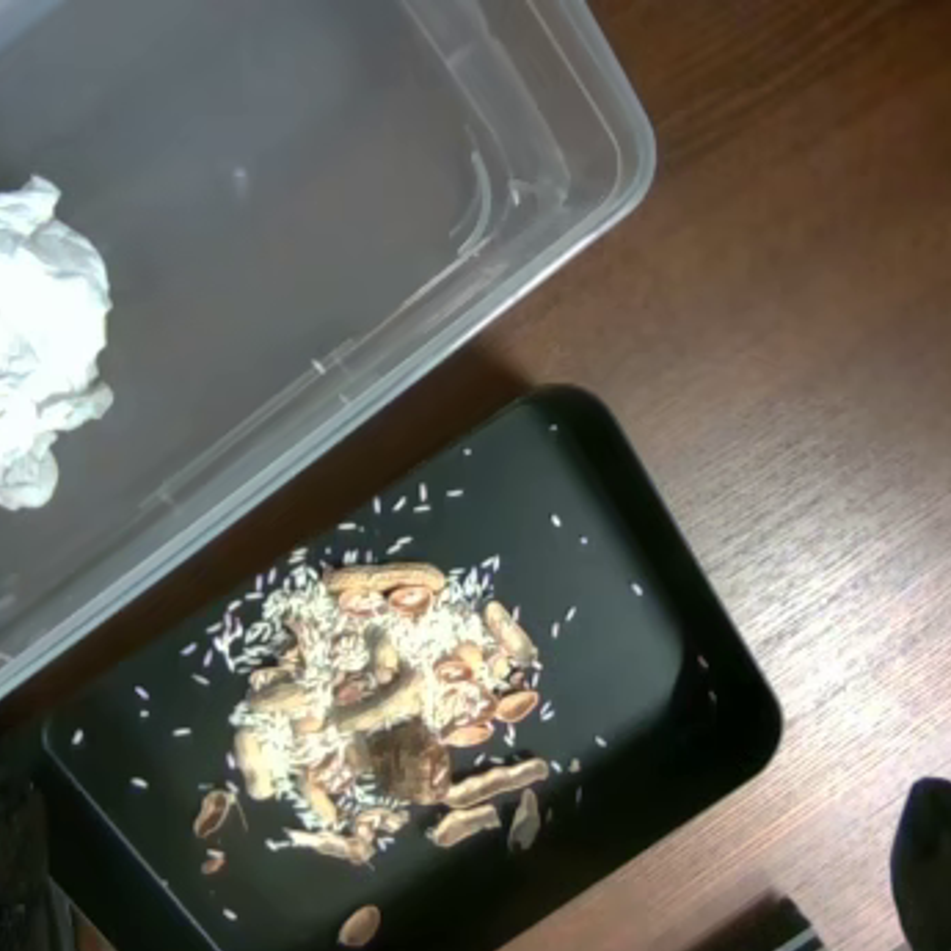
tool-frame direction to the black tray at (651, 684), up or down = down
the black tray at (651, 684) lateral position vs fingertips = 8.2 cm to the right
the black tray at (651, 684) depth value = 39.8 cm
